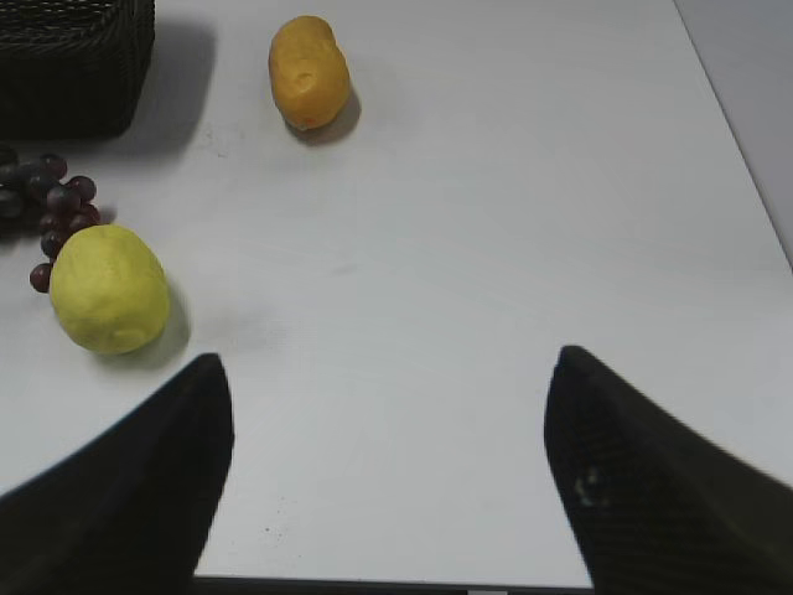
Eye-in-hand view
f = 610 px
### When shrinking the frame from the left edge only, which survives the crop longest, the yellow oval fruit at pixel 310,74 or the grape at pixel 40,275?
the yellow oval fruit

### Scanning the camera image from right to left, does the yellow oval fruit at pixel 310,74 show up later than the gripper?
yes

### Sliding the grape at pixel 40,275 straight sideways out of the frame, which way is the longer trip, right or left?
right

